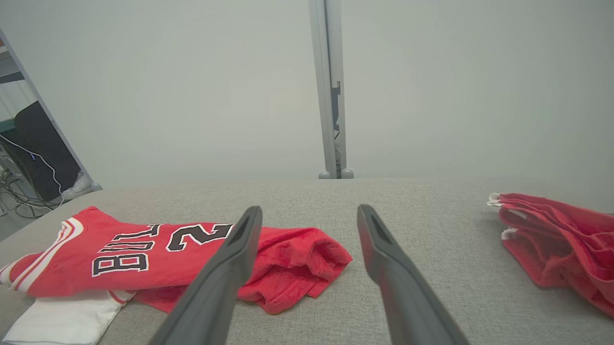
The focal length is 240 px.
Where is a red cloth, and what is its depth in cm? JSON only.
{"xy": [553, 246], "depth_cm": 22.0}
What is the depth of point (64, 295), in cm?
27.6
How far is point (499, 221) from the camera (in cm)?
30.1
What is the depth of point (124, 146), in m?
0.85
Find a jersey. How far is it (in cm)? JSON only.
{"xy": [109, 255], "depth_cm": 25.5}
